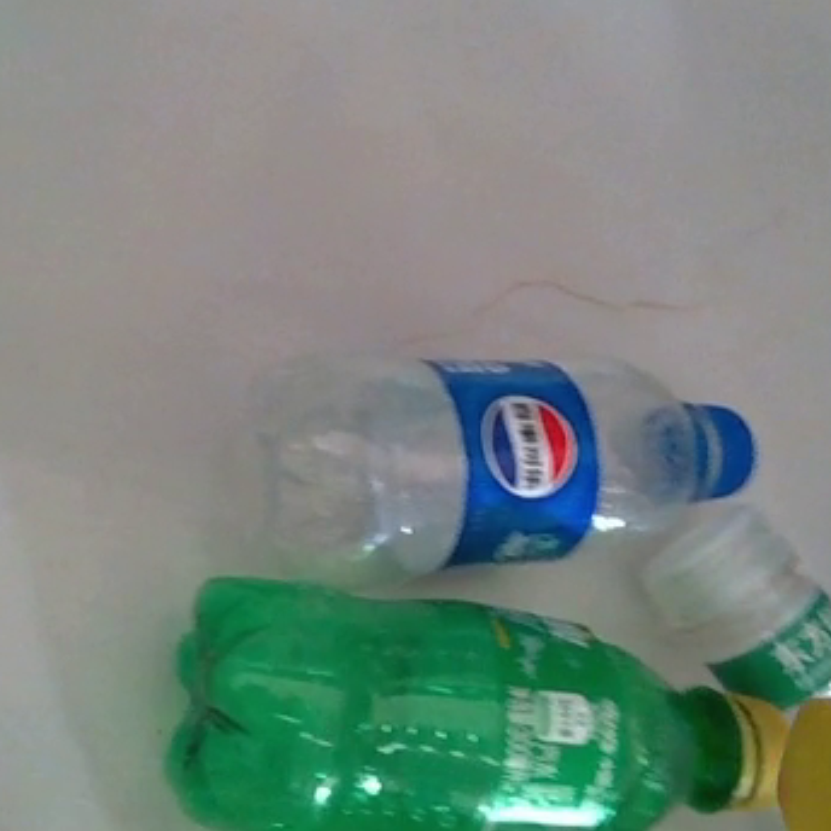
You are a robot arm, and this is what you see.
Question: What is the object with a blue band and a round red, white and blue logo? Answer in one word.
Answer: Bottle

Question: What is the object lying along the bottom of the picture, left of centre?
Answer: A green plastic bottle

Question: How far should the hand move laterally to line up with the green bottle at pixel <457, 735>?
Answer: Maybe 3.5 cm right.

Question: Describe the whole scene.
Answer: Three plastic bottles lie on their sides on a plain, pale surface. One is clear with a blue label and blue cap, one is green with a yellow cap, and a clear one with a green label is partly cut off at the right edge. Part of a yellow object shows in the bottom right corner, and the upper part of the picture is mostly empty.

